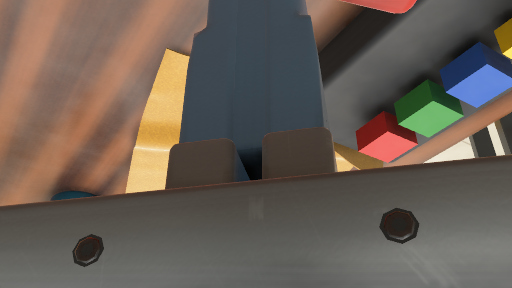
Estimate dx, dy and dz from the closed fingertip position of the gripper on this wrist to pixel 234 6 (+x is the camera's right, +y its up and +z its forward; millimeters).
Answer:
(-8, -4, -25)

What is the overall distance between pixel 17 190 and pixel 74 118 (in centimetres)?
17.0

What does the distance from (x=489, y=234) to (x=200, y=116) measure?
1.98 inches

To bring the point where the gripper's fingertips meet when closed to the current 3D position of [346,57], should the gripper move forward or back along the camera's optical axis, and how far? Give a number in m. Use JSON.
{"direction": "forward", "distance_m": 0.203}

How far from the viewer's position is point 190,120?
0.088 metres

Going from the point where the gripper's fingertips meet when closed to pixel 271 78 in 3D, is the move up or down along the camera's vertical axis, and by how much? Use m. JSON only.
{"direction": "down", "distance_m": 0.021}

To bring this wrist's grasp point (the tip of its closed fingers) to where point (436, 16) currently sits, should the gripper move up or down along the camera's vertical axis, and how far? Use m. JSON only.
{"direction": "up", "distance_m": 0.043}

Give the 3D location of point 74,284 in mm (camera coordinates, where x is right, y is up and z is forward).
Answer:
(-25, -19, 68)

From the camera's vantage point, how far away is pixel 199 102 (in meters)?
0.090

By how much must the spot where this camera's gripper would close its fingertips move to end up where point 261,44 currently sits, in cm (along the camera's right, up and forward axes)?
(-0.2, -1.3, -3.2)

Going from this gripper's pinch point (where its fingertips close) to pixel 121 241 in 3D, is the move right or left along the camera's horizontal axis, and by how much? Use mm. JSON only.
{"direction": "left", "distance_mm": 22}

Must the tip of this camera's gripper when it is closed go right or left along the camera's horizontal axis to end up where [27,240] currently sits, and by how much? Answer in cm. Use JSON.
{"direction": "left", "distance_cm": 3.7}

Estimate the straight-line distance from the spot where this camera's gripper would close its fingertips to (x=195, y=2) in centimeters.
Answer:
21.6

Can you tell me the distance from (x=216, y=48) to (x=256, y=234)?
0.044 m

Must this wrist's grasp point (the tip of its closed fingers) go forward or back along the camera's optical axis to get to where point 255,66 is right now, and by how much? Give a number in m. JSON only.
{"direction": "back", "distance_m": 0.034}

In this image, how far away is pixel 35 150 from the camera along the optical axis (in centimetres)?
47.9

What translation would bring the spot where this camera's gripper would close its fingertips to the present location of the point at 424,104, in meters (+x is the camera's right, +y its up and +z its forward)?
(0.106, -0.007, 0.191)

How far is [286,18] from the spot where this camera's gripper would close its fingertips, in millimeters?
31

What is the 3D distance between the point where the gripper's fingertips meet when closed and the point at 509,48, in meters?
0.203

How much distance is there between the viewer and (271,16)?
0.098m
